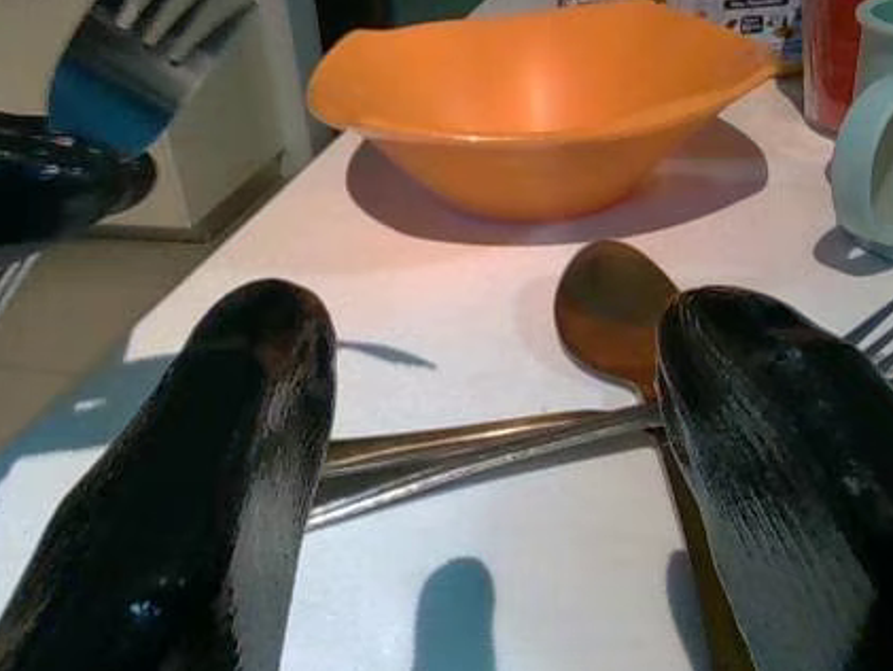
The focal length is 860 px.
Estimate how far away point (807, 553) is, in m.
0.07
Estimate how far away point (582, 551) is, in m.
0.19
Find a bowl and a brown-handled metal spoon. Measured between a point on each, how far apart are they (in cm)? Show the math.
Bowl: at (510, 79), depth: about 42.1 cm
Brown-handled metal spoon: at (614, 296), depth: about 26.8 cm
Offset across the image: about 9.9 cm
Depth offset = 42.1 - 26.8 = 15.3 cm
Total distance = sqrt(offset across the image^2 + depth offset^2) = sqrt(9.9^2 + 15.3^2) = 18.2 cm
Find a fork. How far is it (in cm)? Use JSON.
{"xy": [459, 455], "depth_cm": 21.8}
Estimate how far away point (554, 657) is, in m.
0.17
